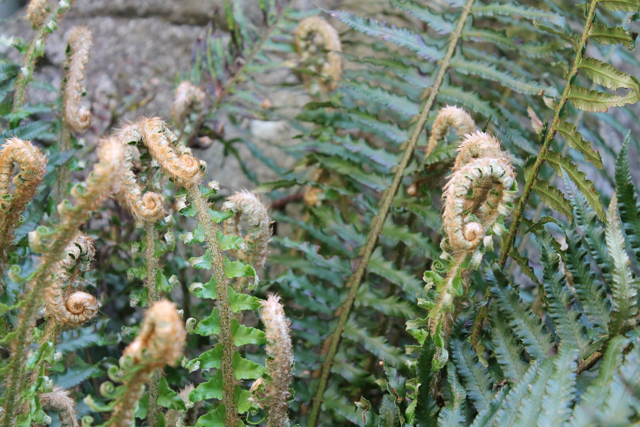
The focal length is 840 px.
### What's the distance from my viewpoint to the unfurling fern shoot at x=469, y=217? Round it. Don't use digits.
Forty-seven centimetres

